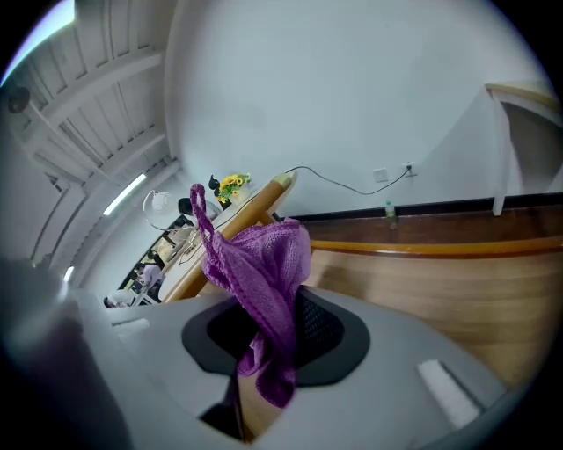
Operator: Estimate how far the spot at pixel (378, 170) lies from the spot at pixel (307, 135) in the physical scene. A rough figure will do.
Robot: Looks like 53 centimeters.
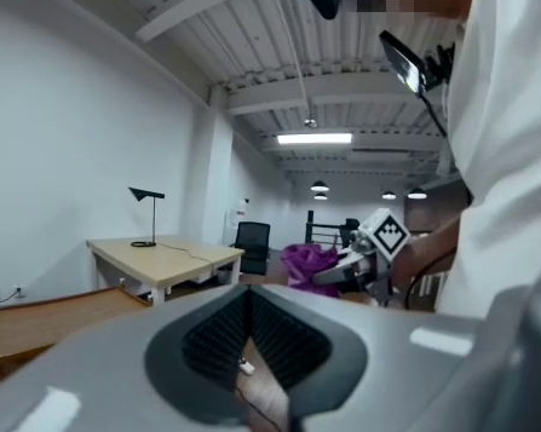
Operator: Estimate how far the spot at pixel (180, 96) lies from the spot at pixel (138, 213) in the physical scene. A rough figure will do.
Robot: Looks like 149 centimeters.
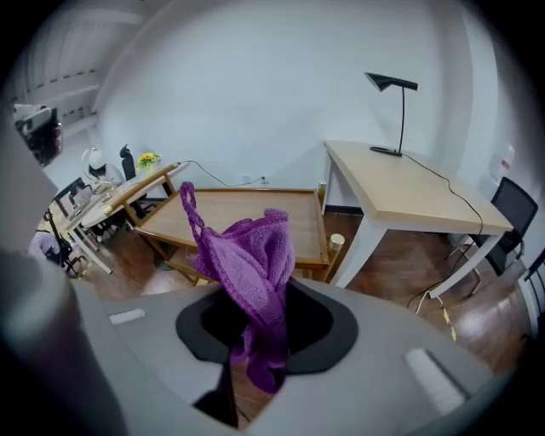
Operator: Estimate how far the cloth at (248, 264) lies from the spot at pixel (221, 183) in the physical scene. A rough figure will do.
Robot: Looks like 150 centimeters.
